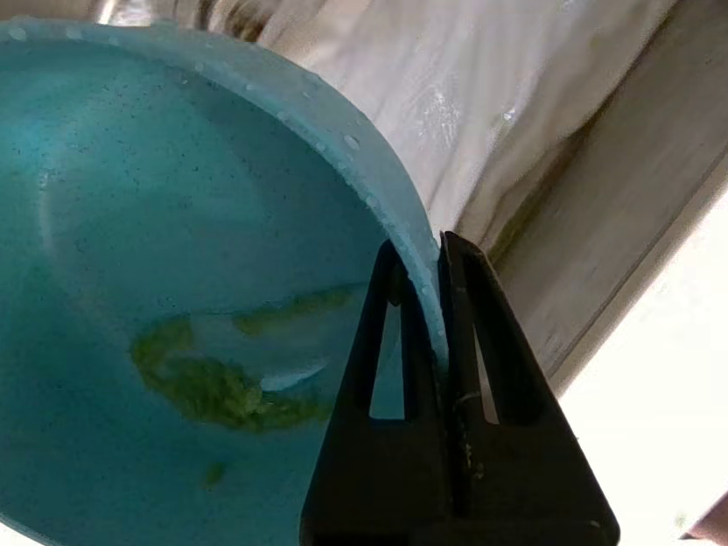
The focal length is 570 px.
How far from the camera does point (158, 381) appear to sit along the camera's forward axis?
0.182 metres

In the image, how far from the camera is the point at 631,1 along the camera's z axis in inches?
16.43

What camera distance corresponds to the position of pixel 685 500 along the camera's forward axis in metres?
0.287

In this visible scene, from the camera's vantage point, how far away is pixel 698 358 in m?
0.266

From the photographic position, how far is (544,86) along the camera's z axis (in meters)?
0.436

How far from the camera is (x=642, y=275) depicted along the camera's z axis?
0.263m

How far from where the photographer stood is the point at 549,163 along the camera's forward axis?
17.76 inches

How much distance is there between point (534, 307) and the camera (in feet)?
1.528

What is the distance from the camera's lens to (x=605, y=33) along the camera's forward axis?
1.393 ft
